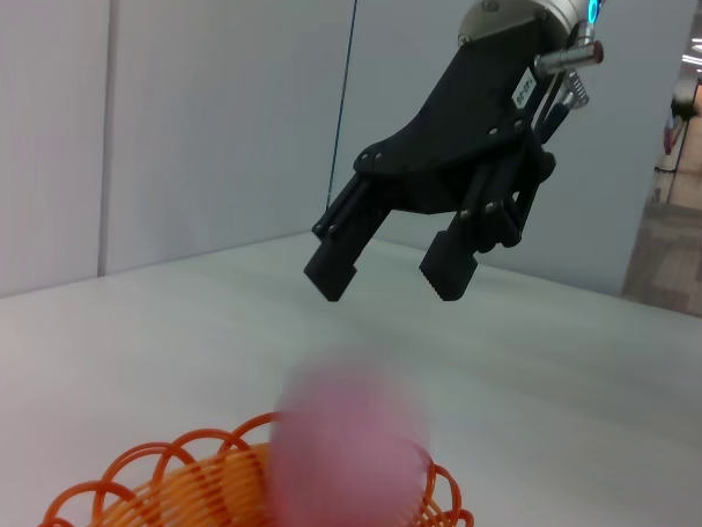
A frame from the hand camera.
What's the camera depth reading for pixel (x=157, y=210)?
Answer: 613 mm
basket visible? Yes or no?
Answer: yes
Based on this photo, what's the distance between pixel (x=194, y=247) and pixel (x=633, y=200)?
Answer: 449 mm
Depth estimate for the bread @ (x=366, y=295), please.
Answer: not found
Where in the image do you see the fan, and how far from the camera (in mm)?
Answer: not visible
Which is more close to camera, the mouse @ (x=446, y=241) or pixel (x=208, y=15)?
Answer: not visible
